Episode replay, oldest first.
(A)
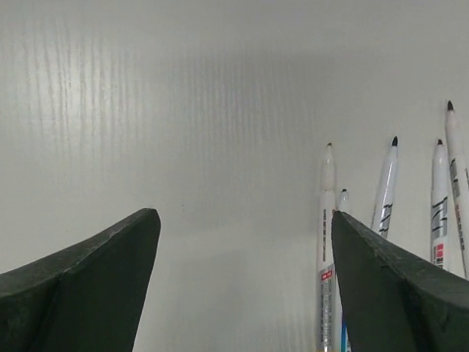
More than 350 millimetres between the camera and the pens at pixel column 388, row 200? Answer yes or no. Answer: no
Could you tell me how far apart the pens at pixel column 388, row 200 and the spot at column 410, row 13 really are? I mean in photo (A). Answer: About 125 millimetres apart.
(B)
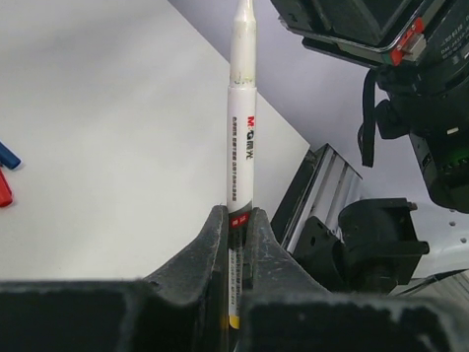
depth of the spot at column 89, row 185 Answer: I'd estimate 357 millimetres.
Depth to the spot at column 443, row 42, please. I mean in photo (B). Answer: Maybe 172 millimetres.
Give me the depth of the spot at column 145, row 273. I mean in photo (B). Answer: Roughly 346 millimetres.
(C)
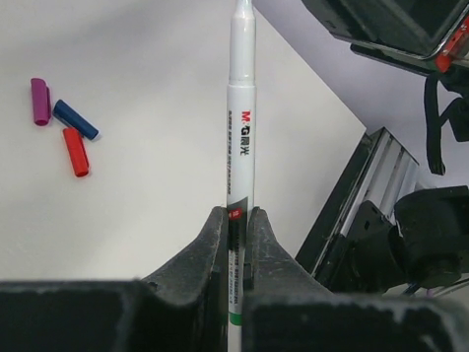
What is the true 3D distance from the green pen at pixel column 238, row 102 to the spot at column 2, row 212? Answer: 234 millimetres or so.
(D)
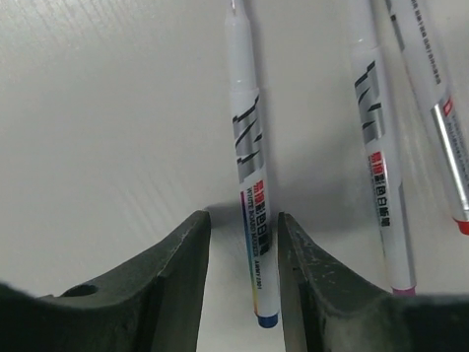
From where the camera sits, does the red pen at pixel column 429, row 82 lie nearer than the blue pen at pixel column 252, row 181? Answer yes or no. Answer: yes
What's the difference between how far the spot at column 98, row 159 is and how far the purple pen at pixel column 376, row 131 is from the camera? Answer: 21 millimetres farther.
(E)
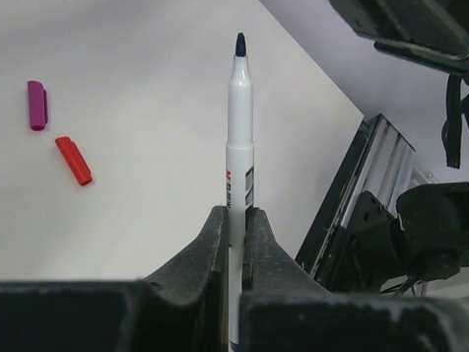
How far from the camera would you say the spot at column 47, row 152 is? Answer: Around 314 millimetres.
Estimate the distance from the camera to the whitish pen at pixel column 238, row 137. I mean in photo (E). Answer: Its depth is about 127 millimetres.
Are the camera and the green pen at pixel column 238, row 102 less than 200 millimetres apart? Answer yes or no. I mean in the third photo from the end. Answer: yes
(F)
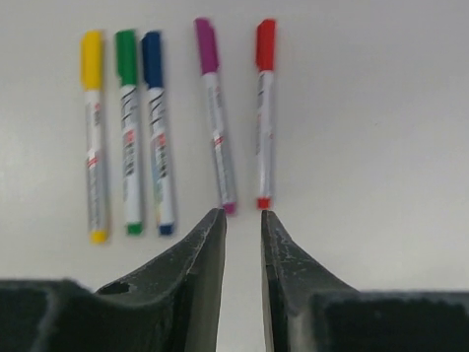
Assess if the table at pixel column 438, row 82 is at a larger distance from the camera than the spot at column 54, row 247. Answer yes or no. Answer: yes
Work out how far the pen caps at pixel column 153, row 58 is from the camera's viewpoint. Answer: Close to 270 millimetres.
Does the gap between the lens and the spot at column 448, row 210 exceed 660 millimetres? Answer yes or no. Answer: no
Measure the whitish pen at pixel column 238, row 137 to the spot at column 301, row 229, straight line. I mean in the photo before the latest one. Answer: It's about 326 millimetres.
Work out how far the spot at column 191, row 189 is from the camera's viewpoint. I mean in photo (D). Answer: About 146 millimetres.
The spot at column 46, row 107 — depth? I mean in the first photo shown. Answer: 223 millimetres.
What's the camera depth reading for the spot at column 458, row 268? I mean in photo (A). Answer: Around 236 millimetres.
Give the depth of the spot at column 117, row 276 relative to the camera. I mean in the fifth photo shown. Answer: Depth: 303 millimetres.
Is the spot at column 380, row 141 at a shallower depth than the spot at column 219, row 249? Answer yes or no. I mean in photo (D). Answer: yes
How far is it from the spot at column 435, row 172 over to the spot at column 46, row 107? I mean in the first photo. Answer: About 237 millimetres, straight-line.
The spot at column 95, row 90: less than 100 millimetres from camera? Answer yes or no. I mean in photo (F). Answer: no
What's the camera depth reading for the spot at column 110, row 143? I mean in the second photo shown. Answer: Somewhere near 395 millimetres.
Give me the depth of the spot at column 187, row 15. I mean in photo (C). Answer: The camera is 502 millimetres from the spot at column 187, row 15.
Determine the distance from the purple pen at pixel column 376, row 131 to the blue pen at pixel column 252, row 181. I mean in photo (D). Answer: Around 45 millimetres.
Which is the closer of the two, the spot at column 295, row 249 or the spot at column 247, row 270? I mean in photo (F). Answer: the spot at column 295, row 249
